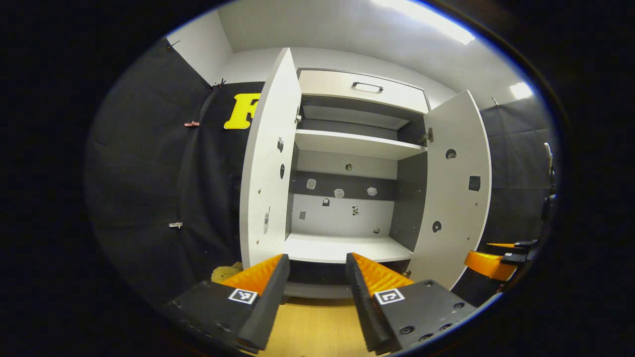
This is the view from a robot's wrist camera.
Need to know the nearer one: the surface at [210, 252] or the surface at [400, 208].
the surface at [400, 208]
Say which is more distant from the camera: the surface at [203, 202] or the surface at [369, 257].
the surface at [203, 202]
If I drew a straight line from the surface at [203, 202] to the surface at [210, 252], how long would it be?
40.0 cm
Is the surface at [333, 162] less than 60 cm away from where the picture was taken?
nope
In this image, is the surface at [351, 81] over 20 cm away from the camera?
yep
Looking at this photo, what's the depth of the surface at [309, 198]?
75.4 cm
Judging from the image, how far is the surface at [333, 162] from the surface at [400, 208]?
40.9 cm
